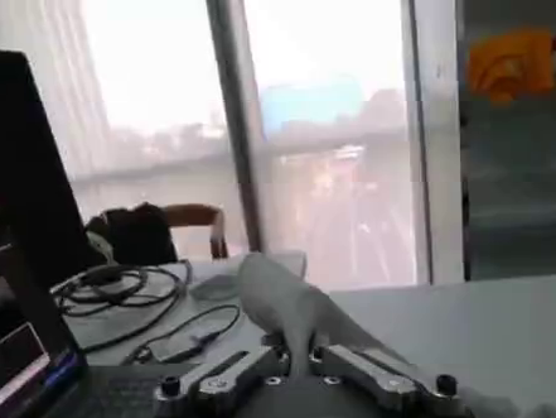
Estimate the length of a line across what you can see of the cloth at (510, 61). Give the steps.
Physical size: about 14.6 cm
Opposite edges: (503, 34), (519, 95)
Size in pixels = sqrt((519 - 503)^2 + (95 - 34)^2) = 63 px
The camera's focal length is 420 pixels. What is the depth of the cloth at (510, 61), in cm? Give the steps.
Distance from the camera = focal length * physical size / size in pixels = 420 * 14.6 / 63 = 97.3 cm
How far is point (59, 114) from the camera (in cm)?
192.2
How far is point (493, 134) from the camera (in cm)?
136.1
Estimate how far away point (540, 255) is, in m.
1.415
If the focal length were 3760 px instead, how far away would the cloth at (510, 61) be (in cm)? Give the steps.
Distance from the camera = focal length * physical size / size in pixels = 3760 * 14.6 / 63 = 871.4 cm
